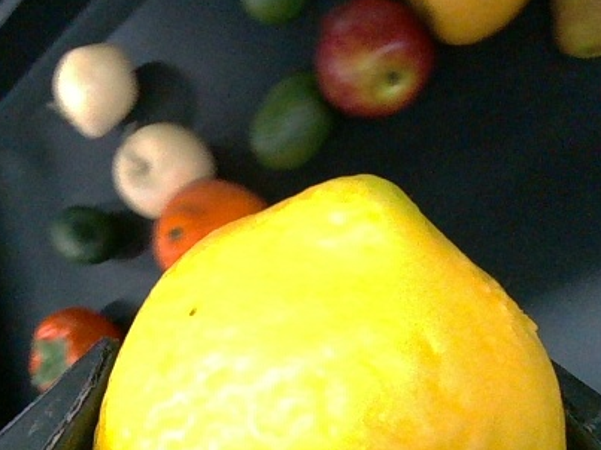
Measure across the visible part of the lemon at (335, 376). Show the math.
Actual span ≈ 5.7 cm
Opposite edges: (111, 376), (555, 376)
Span in the image = 555 - 111 = 444 px
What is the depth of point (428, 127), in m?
0.434
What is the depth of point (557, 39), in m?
0.370
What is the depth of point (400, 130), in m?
0.447
